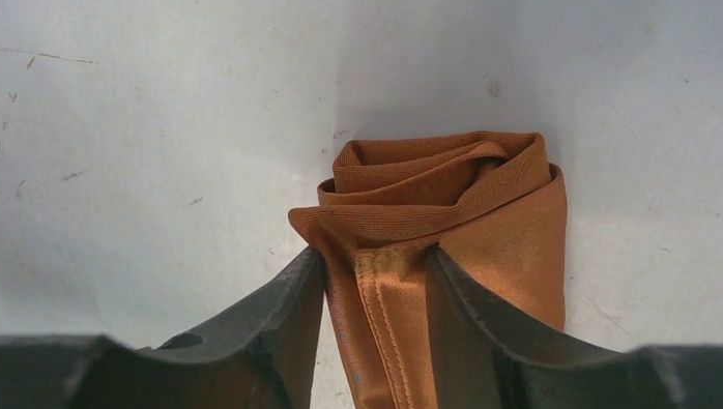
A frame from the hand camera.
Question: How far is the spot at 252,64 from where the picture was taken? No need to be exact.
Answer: About 6 in

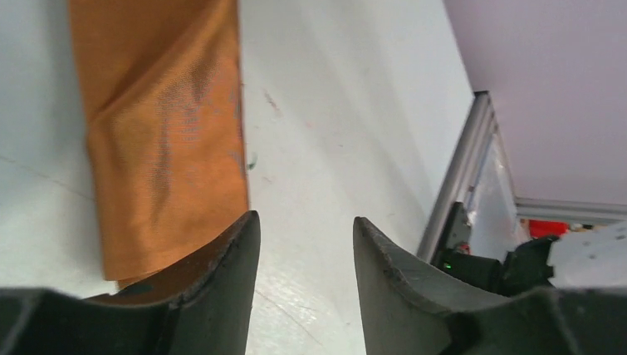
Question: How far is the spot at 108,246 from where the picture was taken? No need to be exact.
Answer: About 6 in

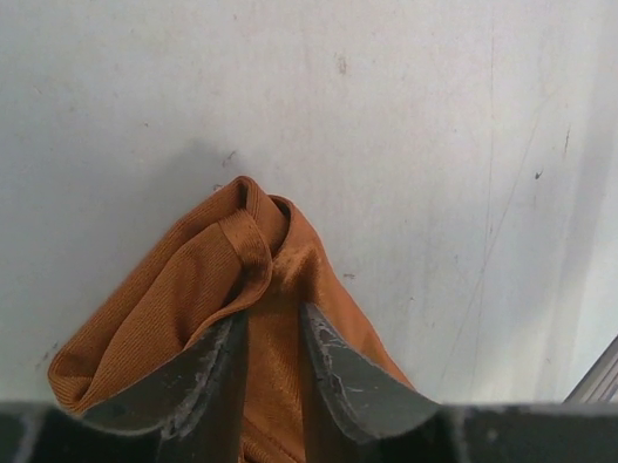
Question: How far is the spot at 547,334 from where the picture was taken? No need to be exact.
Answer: About 16 in

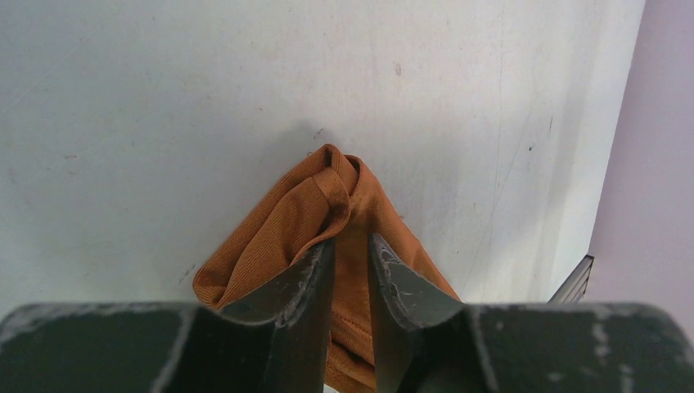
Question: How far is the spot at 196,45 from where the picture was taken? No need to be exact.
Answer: About 4 in

